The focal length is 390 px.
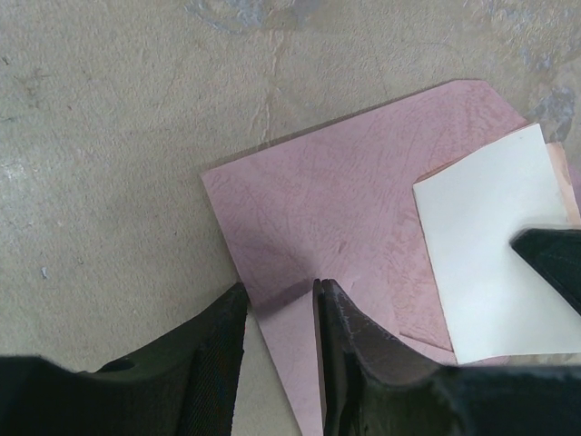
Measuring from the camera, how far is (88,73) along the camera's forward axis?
117mm

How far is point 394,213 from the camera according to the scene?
0.169m

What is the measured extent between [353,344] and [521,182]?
15.0 cm

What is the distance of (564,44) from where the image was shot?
17.5 cm

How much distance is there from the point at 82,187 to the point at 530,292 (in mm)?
215

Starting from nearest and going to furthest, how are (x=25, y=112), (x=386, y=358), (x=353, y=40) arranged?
(x=386, y=358) < (x=25, y=112) < (x=353, y=40)

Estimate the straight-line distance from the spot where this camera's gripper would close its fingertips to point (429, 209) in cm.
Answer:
7.6

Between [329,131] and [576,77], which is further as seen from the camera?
[576,77]

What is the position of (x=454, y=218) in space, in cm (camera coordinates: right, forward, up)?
(7.7, 17.9, 0.0)

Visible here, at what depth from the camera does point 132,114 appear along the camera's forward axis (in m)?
0.124

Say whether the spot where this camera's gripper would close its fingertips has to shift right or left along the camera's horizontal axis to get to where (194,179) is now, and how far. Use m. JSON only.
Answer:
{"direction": "left", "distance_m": 0.031}

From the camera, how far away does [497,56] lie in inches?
6.48

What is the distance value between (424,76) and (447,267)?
0.089 metres

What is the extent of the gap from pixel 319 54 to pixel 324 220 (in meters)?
0.062

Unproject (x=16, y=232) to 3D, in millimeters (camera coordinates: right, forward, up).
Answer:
(-83, 122, -4)

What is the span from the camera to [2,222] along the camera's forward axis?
0.119 m

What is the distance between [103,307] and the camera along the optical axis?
136mm

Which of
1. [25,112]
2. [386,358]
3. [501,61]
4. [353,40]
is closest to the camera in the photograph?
[386,358]

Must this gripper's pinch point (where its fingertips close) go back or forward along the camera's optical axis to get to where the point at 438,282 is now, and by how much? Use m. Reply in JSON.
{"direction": "forward", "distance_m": 0.038}

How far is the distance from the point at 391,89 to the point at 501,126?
2.46 inches

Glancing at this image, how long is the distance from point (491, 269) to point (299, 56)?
14.2 cm

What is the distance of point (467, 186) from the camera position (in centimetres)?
17.7

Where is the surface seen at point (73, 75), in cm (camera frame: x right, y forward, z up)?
(-6.3, 11.6, 4.1)

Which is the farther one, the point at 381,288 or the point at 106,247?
the point at 381,288

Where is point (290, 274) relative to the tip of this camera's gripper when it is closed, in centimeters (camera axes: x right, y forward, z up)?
(0.2, 1.0, 0.3)

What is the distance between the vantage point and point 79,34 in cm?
11.4

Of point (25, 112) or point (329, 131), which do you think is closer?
point (25, 112)
